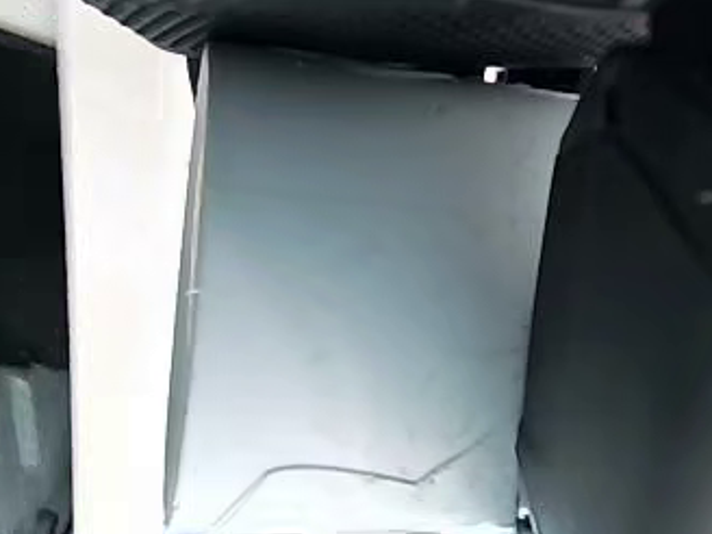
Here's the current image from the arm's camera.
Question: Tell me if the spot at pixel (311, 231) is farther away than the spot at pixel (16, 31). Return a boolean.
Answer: False

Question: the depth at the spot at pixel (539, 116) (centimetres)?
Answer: 8.1 centimetres.

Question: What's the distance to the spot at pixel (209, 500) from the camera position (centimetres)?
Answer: Its depth is about 8.5 centimetres.

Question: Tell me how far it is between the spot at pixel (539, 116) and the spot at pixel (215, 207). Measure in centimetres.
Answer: Estimated: 4.3 centimetres.

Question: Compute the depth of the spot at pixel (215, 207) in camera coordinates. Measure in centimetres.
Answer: That's 8.1 centimetres.

